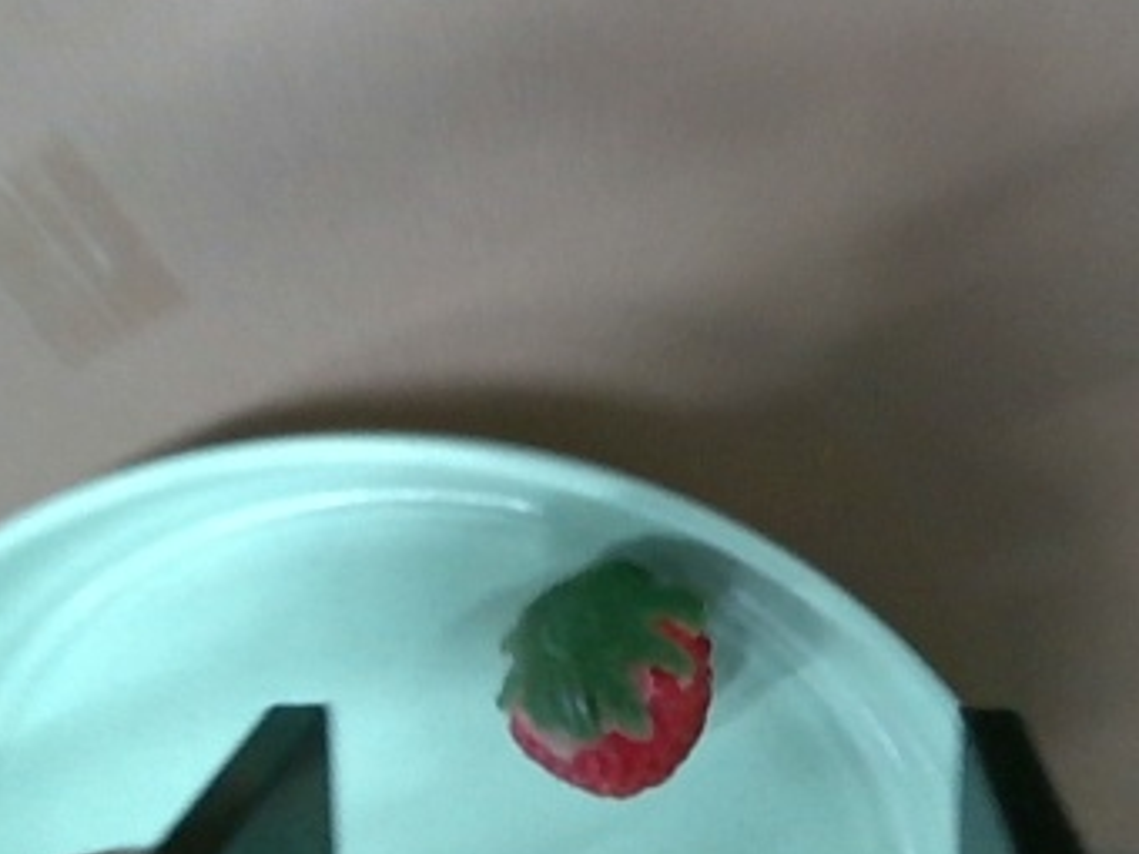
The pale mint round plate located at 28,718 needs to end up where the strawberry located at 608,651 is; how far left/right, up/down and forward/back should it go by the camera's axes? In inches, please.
3.6 inches to the right, 0.7 inches up and 0.8 inches back.

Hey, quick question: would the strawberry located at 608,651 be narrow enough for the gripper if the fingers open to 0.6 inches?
No.

